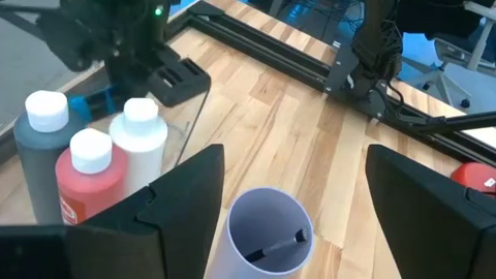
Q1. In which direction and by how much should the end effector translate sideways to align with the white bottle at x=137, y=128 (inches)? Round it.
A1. left 5

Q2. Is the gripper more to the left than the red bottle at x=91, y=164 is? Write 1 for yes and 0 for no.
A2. 0

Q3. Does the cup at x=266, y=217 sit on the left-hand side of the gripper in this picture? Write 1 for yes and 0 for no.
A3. 1

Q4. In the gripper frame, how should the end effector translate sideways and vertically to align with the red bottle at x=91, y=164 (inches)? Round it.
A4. left 5 and down 3

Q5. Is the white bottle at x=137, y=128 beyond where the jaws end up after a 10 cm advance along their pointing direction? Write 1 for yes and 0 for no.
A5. 1

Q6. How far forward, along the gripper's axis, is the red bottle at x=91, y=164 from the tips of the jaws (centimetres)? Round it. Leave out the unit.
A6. 11

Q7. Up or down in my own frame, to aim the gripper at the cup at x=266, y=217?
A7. down

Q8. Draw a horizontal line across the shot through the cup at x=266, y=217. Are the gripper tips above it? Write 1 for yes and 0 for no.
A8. 1

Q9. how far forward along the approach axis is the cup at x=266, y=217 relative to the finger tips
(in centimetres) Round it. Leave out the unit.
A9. 17

